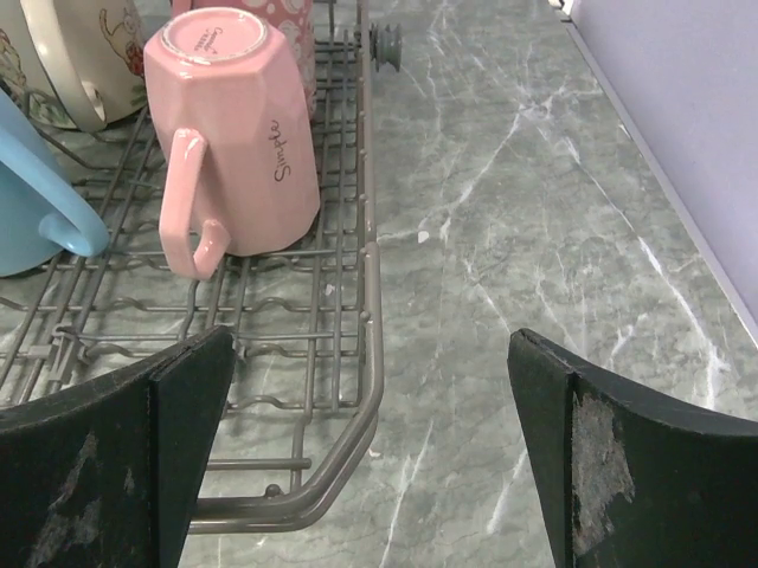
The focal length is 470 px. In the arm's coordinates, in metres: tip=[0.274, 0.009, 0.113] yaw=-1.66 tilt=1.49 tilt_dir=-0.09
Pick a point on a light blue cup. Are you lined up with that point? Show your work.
Light blue cup: pixel (45, 218)
Where the gripper would land, going straight down: (370, 433)
Offset right in the picture ≈ -0.184 m
Offset up in the picture ≈ 0.100 m
Picture right, in the arm's axes = (cos(yaw), sin(yaw)) = (cos(-1.66), sin(-1.66)) = (-0.089, -0.996)
Picture up, in the arm's axes = (-sin(yaw), cos(yaw)) = (0.996, -0.089)
Move = offset right × picture right + offset up × picture up = -0.184 × (-0.089, -0.996) + 0.100 × (0.996, -0.089) = (0.116, 0.174) m
Goal = tip + move = (0.274, 0.009) + (0.116, 0.174) = (0.390, 0.183) m
Length of the move = √(0.116² + 0.174²) = 0.209 m
Lined up (within 0.02 m)? 0.209 ≥ 0.02, so no
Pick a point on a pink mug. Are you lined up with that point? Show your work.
Pink mug: pixel (222, 77)
Where the gripper would land, going straight down: (370, 433)
Offset right in the picture ≈ -0.070 m
Offset up in the picture ≈ 0.113 m
Picture right, in the arm's axes = (cos(yaw), sin(yaw)) = (cos(-1.66), sin(-1.66)) = (-0.089, -0.996)
Picture up, in the arm's axes = (-sin(yaw), cos(yaw)) = (0.996, -0.089)
Move = offset right × picture right + offset up × picture up = -0.070 × (-0.089, -0.996) + 0.113 × (0.996, -0.089) = (0.119, 0.060) m
Goal = tip + move = (0.274, 0.009) + (0.119, 0.060) = (0.393, 0.069) m
Length of the move = √(0.119² + 0.060²) = 0.133 m
Lined up (within 0.02 m)? 0.133 ≥ 0.02, so no
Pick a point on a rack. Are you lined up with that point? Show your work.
Rack: pixel (301, 307)
Where the gripper would land, going straight down: (370, 433)
Offset right in the picture ≈ -0.044 m
Offset up in the picture ≈ 0.072 m
Picture right, in the arm's axes = (cos(yaw), sin(yaw)) = (cos(-1.66), sin(-1.66)) = (-0.089, -0.996)
Picture up, in the arm's axes = (-sin(yaw), cos(yaw)) = (0.996, -0.089)
Move = offset right × picture right + offset up × picture up = -0.044 × (-0.089, -0.996) + 0.072 × (0.996, -0.089) = (0.076, 0.037) m
Goal = tip + move = (0.274, 0.009) + (0.076, 0.037) = (0.350, 0.046) m
Length of the move = √(0.076² + 0.037²) = 0.085 m
Lined up (within 0.02 m)? 0.085 ≥ 0.02, so no
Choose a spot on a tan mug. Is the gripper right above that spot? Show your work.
Tan mug: pixel (59, 79)
Where the gripper would land, going straight down: (370, 433)
Offset right in the picture ≈ -0.186 m
Offset up in the picture ≈ 0.173 m
Picture right, in the arm's axes = (cos(yaw), sin(yaw)) = (cos(-1.66), sin(-1.66)) = (-0.089, -0.996)
Picture up, in the arm's axes = (-sin(yaw), cos(yaw)) = (0.996, -0.089)
Move = offset right × picture right + offset up × picture up = -0.186 × (-0.089, -0.996) + 0.173 × (0.996, -0.089) = (0.189, 0.170) m
Goal = tip + move = (0.274, 0.009) + (0.189, 0.170) = (0.463, 0.179) m
Length of the move = √(0.189² + 0.170²) = 0.254 m
Lined up (within 0.02 m)? 0.254 ≥ 0.02, so no
